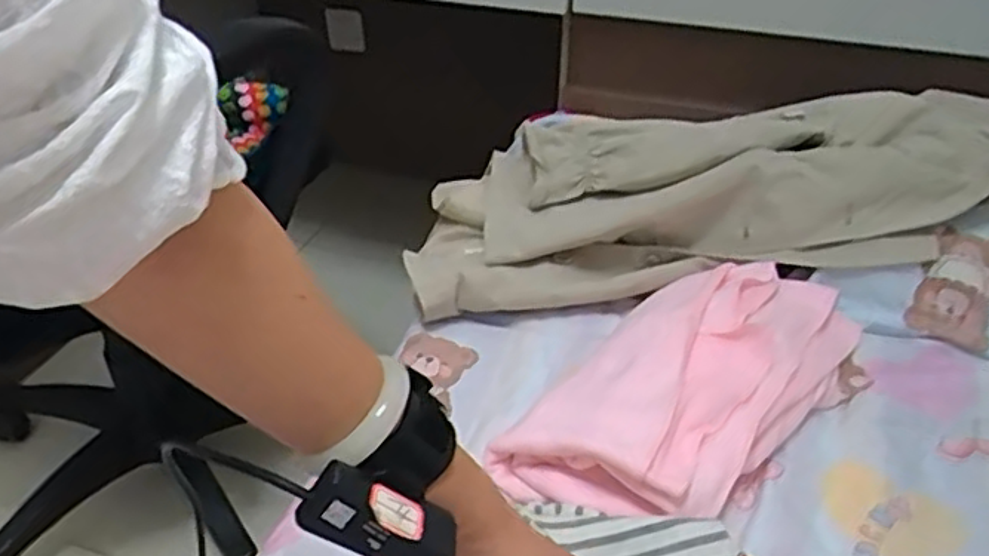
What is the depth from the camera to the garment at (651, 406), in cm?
71.8
